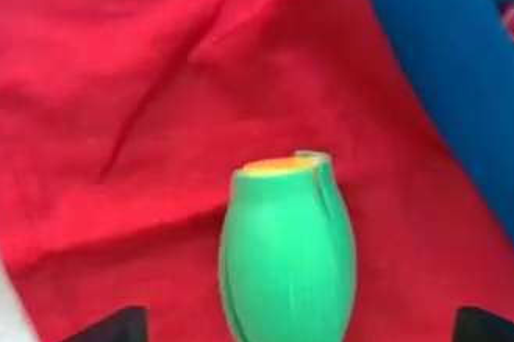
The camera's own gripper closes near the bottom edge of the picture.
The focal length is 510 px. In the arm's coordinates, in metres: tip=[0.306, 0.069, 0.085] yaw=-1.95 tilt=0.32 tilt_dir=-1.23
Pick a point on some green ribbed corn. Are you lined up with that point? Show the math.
Green ribbed corn: at (288, 249)
Going straight down, the gripper lands at: (251, 276)
Error right in the image ≈ 0.011 m
Error up in the image ≈ 0.010 m
Image right, in the arm's axes = (cos(yaw), sin(yaw)) = (cos(-1.95), sin(-1.95)) = (-0.370, -0.929)
Image up, in the arm's axes = (-sin(yaw), cos(yaw)) = (0.929, -0.370)
Move = error right × image right + error up × image up = 0.011 × (-0.370, -0.929) + 0.010 × (0.929, -0.370) = (0.005, -0.014) m
Goal = tip + move = (0.306, 0.069) + (0.005, -0.014) = (0.311, 0.055) m
Length of the move = √(0.005² + (-0.014)²) = 0.015 m
Lined up (within 0.02 m)? 0.015 < 0.02, so yes
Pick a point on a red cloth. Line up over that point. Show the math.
Red cloth: at (142, 74)
Going straight down, the gripper lands at: (251, 276)
Error right in the image ≈ -0.033 m
Error up in the image ≈ 0.070 m
Image right, in the arm's axes = (cos(yaw), sin(yaw)) = (cos(-1.95), sin(-1.95)) = (-0.370, -0.929)
Image up, in the arm's axes = (-sin(yaw), cos(yaw)) = (0.929, -0.370)
Move = error right × image right + error up × image up = -0.033 × (-0.370, -0.929) + 0.070 × (0.929, -0.370) = (0.077, 0.005) m
Goal = tip + move = (0.306, 0.069) + (0.077, 0.005) = (0.383, 0.074) m
Length of the move = √(0.077² + 0.005²) = 0.077 m
Lined up before moving (within 0.02 m)? 0.077 ≥ 0.02, so no
